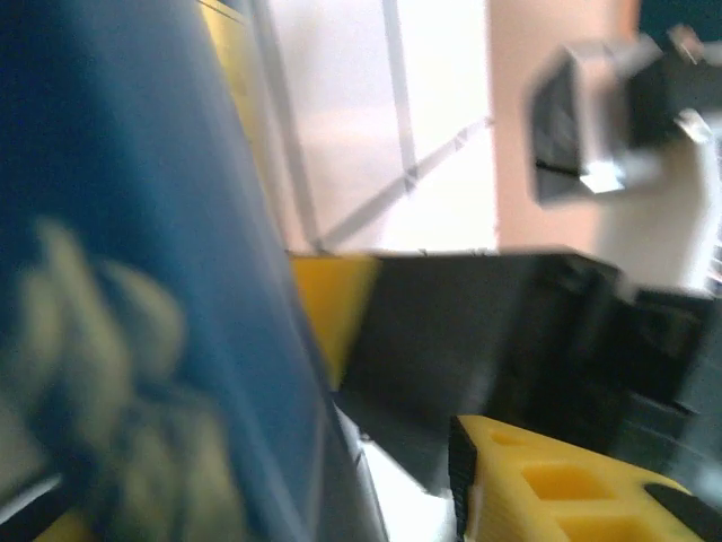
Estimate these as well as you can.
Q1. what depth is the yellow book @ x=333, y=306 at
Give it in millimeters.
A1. Somewhere near 103 mm.

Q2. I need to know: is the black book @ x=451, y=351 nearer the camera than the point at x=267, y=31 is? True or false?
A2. true

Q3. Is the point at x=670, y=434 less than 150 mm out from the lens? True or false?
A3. true

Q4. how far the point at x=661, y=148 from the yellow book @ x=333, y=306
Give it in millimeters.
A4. Close to 90 mm.

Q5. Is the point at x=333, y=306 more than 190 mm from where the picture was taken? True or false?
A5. false

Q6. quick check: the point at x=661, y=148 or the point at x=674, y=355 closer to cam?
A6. The nearer one is the point at x=674, y=355.

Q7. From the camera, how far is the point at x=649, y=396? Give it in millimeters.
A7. Looks like 86 mm.

